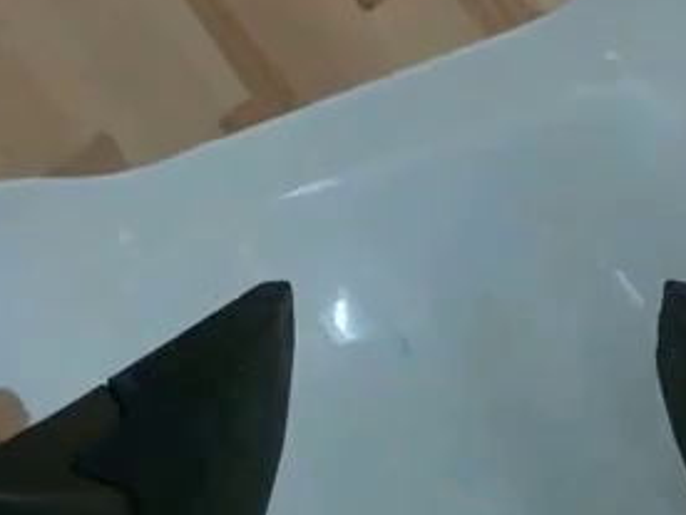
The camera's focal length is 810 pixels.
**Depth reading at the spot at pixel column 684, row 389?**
around 9.7 cm

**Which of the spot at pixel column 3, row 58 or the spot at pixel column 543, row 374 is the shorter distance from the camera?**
the spot at pixel column 543, row 374

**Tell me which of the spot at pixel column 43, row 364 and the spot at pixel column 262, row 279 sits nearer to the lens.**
the spot at pixel column 43, row 364

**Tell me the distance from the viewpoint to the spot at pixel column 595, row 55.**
around 23.0 cm

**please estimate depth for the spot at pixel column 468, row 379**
around 23.3 cm

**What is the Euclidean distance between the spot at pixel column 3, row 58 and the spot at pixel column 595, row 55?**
around 18.8 cm

